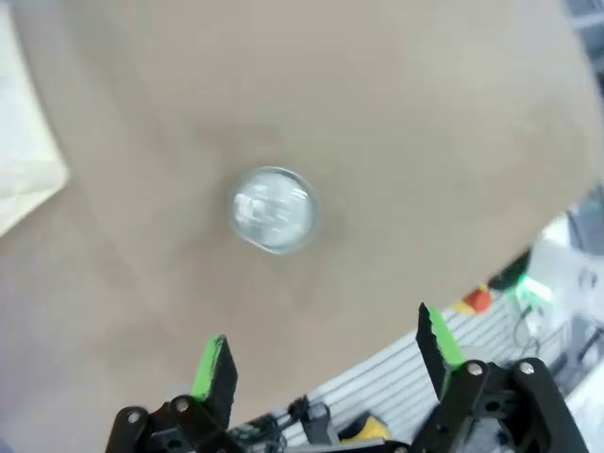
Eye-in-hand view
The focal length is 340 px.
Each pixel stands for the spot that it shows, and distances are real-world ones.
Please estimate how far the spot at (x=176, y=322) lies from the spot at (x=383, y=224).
0.249m
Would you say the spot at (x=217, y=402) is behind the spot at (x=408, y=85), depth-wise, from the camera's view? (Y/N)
N
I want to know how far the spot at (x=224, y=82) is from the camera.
0.306m
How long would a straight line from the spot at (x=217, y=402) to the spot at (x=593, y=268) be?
0.650m
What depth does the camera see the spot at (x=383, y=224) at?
0.373m
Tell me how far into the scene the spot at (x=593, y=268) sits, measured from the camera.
0.452m
